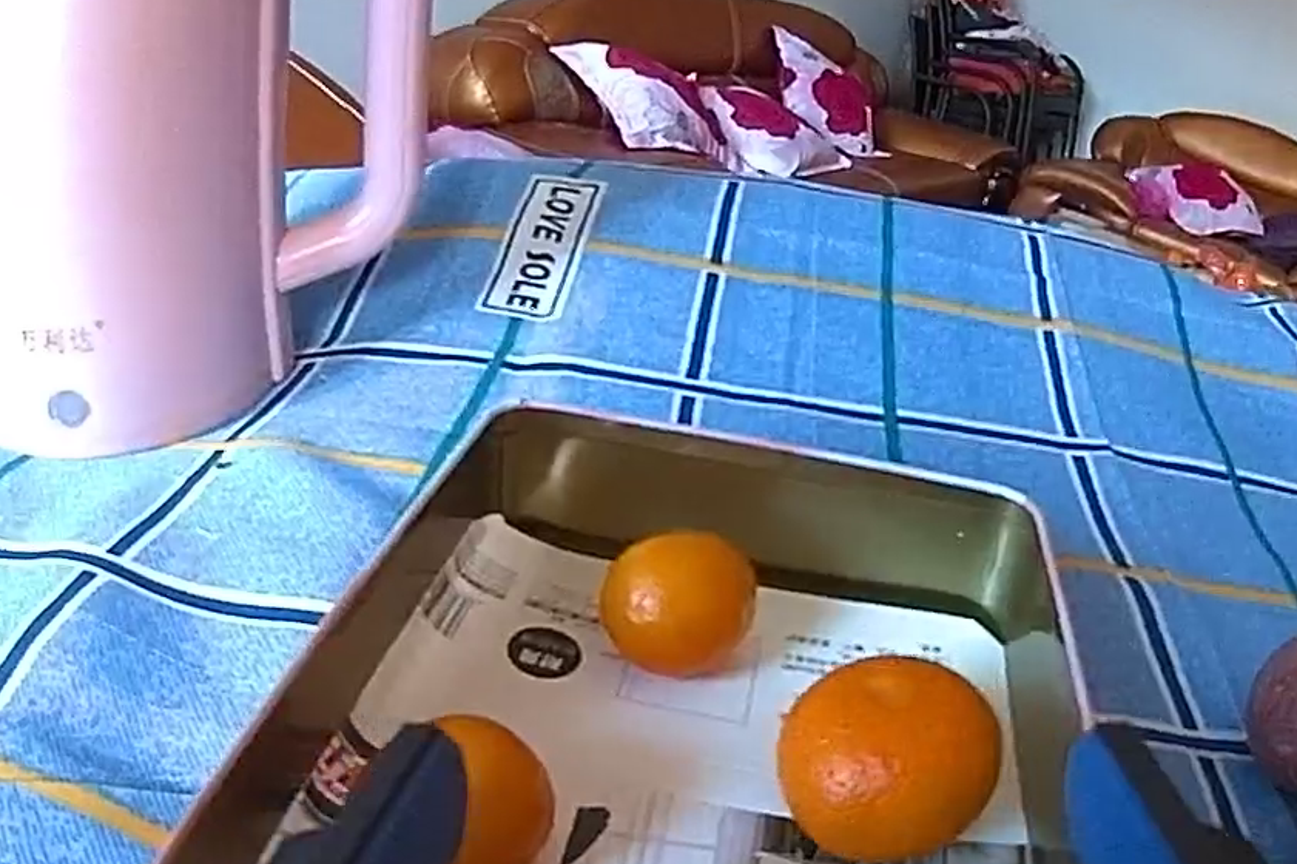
(1) Measured side to side, is the orange at (x=887, y=759) larger than 2cm?
1. No 2. Yes
Solution: 2
(2) Tell me the distance from the viewpoint to the orange at (x=887, y=759).
1. 17.5cm 2. 11.1cm
Solution: 1
(3) How far are the pink kettle at (x=125, y=258) and the orange at (x=887, y=759) from each other?
1. 2.7cm 2. 12.6cm 3. 27.3cm 4. 5.8cm
Solution: 3
